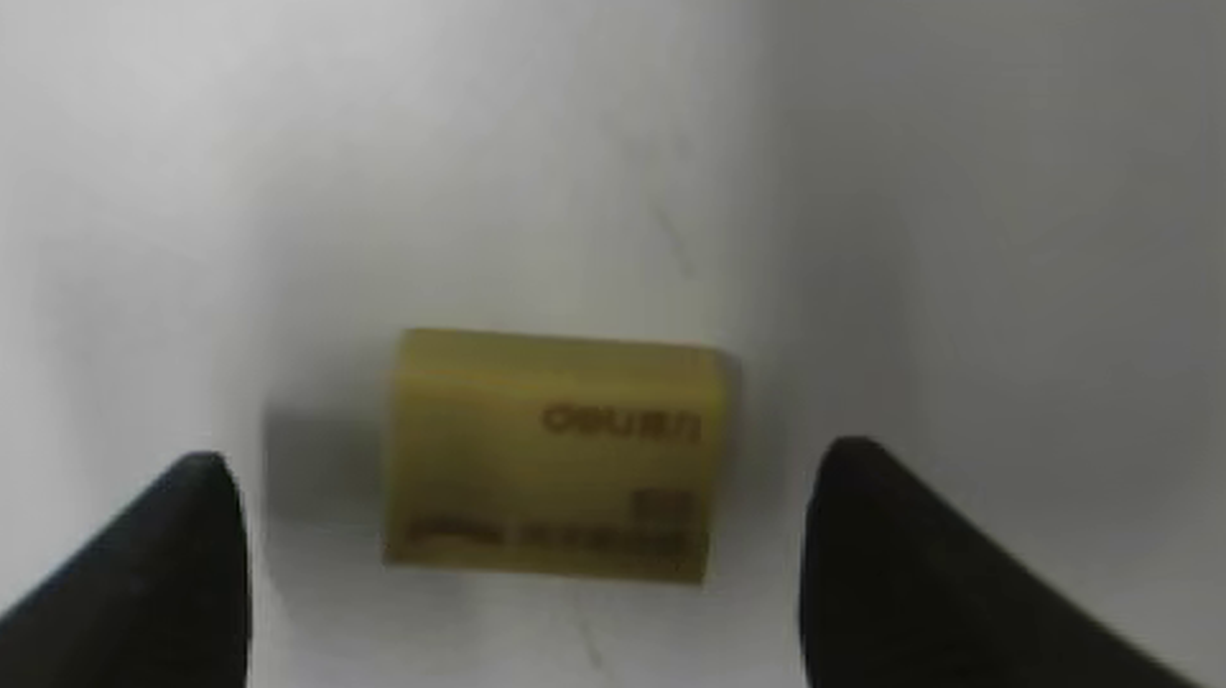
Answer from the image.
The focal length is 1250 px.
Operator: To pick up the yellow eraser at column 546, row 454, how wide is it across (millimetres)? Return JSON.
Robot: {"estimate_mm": 30}
